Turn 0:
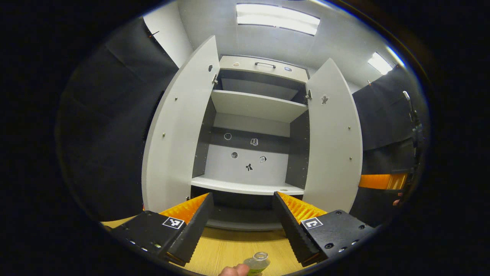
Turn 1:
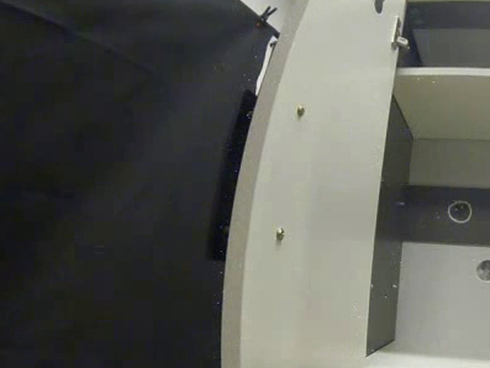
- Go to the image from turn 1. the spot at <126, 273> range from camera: 833 millimetres
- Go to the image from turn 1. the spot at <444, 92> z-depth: 499 millimetres
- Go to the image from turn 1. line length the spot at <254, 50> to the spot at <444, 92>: 861 millimetres
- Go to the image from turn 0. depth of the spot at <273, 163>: 682 millimetres
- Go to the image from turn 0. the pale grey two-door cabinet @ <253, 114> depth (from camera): 700 millimetres
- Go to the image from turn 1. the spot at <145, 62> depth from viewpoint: 918 millimetres
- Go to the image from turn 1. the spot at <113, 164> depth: 850 millimetres
